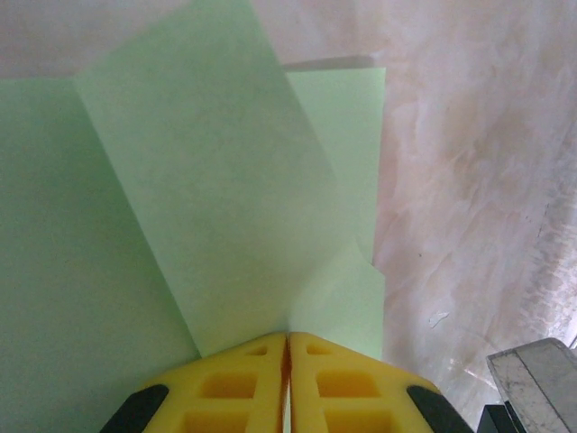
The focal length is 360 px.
What's the camera's distance to point (326, 271), in m? Tell me briefly. -> Approximately 0.10 m.
What's the difference between how far point (399, 182) is and how far point (279, 90) is from the camera, in m? Answer in a sentence. -> Point (399, 182) sits 0.04 m further back.
Point (275, 290) — depth, in m? Answer in a sentence. -> Point (275, 290) sits about 0.09 m away.
ok so point (321, 221) and point (123, 350), which one is further away from the camera in this shot
Answer in a sentence. -> Point (321, 221) lies farther out.
Point (370, 142) — depth, in m? Answer in a sentence. -> It's 0.09 m away.
What is the true 3D distance from point (123, 350) to point (279, 90), in m? Tell me briefly. -> Close to 0.06 m.
